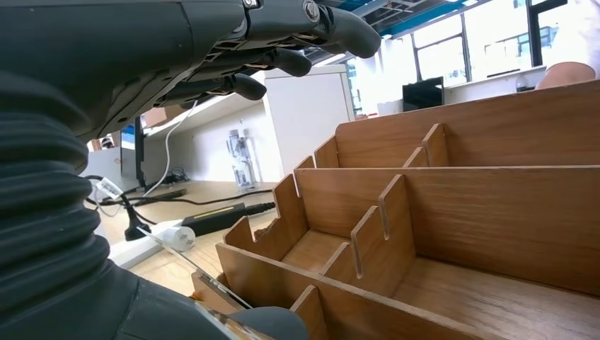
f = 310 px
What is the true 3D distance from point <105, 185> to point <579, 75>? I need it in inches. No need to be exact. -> about 31 inches
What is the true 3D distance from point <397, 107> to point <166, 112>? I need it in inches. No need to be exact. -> about 101 inches
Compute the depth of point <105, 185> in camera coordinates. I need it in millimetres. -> about 442 millimetres
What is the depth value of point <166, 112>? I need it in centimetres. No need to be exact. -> about 91 centimetres
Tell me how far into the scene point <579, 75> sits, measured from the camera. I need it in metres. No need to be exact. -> about 0.51 metres
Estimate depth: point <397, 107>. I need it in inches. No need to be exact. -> about 119 inches
